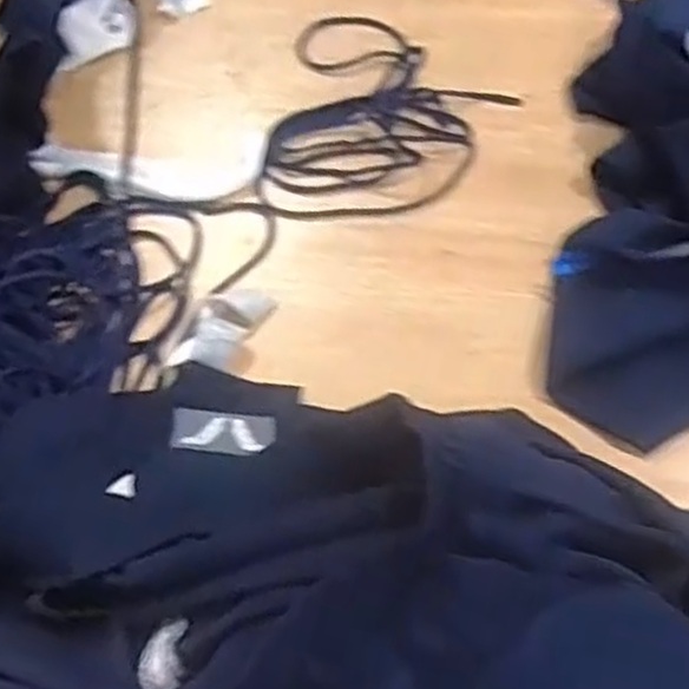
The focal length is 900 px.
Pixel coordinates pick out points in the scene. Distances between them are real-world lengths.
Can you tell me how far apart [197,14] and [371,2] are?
0.147 m

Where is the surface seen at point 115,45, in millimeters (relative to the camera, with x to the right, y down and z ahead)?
(-191, -250, 744)

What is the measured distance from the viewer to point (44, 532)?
1.515 feet

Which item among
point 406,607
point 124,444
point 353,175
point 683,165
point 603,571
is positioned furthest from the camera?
point 353,175

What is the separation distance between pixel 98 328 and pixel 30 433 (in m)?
0.102

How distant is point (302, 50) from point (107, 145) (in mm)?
175

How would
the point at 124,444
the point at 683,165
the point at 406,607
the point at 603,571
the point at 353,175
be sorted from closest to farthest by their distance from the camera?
1. the point at 406,607
2. the point at 603,571
3. the point at 124,444
4. the point at 683,165
5. the point at 353,175

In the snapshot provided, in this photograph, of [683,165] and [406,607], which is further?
[683,165]

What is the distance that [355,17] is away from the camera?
73.8cm

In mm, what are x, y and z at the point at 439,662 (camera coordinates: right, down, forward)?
(39, 131, 380)

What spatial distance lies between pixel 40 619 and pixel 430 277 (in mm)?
322

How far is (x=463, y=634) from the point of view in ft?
1.282

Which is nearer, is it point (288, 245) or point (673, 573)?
point (673, 573)

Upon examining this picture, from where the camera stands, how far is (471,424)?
0.458 meters

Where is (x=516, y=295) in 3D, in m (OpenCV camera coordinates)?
(0.115, -0.033, 0.598)

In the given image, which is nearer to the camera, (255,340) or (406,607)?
(406,607)

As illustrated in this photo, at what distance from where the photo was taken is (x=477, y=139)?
0.658 m

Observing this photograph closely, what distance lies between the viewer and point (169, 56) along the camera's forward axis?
719 millimetres

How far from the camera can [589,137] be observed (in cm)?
65.2

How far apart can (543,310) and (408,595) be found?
0.254 m

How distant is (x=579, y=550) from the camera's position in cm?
43.7

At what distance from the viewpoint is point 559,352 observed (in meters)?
0.571

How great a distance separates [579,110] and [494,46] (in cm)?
8.9
